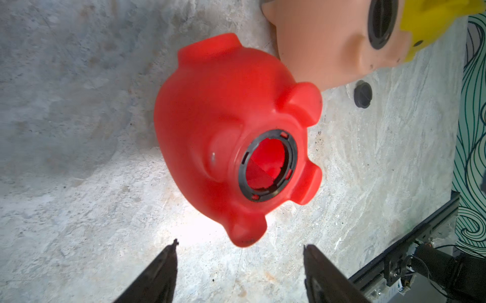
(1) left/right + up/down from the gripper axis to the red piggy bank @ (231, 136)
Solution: 0.4 centimetres to the left, 5.7 centimetres up
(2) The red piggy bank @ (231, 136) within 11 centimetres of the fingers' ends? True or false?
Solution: true
